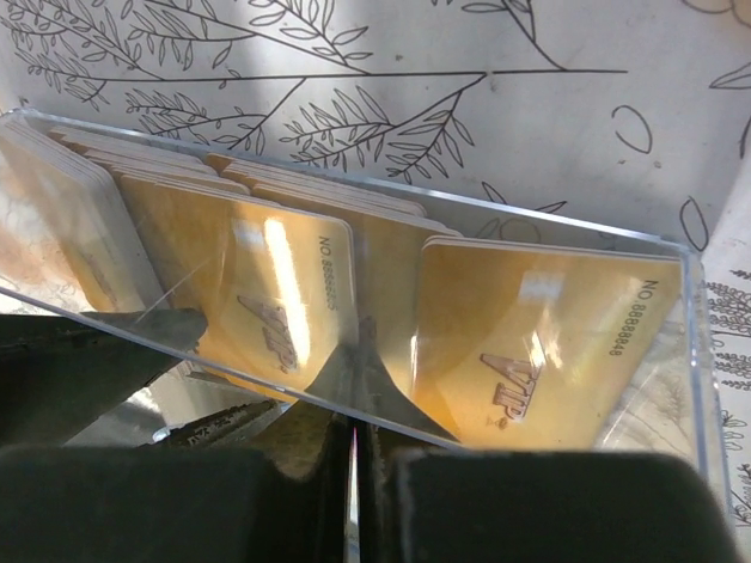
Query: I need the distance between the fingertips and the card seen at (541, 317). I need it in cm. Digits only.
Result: 5
